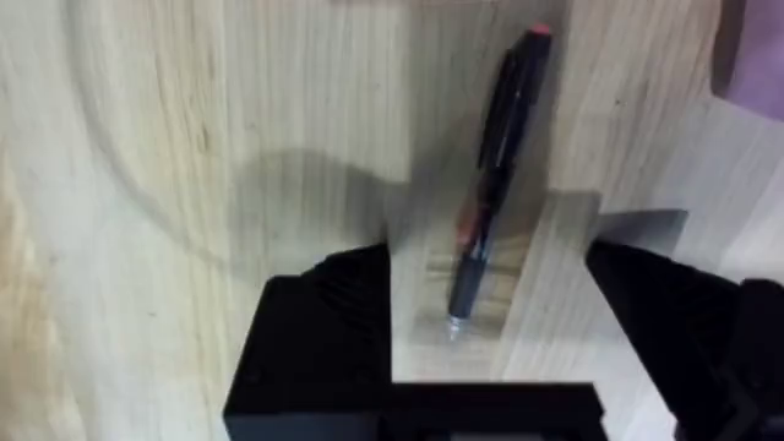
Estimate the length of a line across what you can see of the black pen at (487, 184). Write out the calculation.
Real size ≈ 13.0 cm
Endpoints: (448, 312), (536, 27)
Size in the image = sqrt((536 - 448)^2 + (312 - 27)^2) = 298 px
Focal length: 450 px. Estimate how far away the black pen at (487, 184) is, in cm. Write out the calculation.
Depth = focal length * real size / size in the image = 450 * 13.0 / 298 = 19.6 cm
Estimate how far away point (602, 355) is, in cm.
23.7
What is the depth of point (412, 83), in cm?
17.3
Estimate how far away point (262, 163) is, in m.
0.19
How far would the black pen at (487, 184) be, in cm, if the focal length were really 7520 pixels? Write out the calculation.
Depth = focal length * real size / size in the image = 7520 * 13.0 / 298 = 328.1 cm
